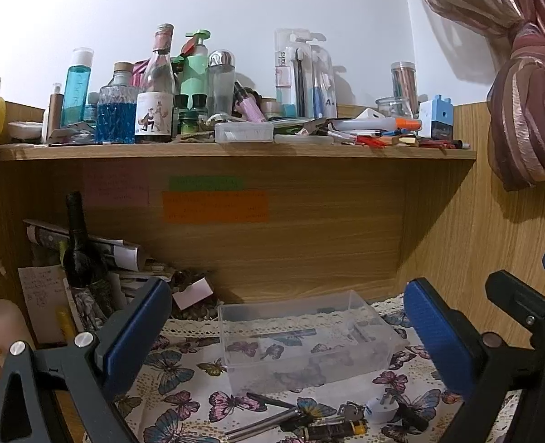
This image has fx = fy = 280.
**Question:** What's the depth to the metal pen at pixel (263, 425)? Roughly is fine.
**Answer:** 29 cm

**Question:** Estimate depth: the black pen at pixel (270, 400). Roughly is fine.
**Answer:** 34 cm

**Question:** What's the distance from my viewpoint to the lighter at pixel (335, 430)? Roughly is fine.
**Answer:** 27 cm

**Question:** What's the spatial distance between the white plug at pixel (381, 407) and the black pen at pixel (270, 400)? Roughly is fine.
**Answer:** 15 cm

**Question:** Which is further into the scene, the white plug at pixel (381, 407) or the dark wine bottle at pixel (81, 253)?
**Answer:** The dark wine bottle

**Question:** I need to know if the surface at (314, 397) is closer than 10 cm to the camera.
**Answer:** No

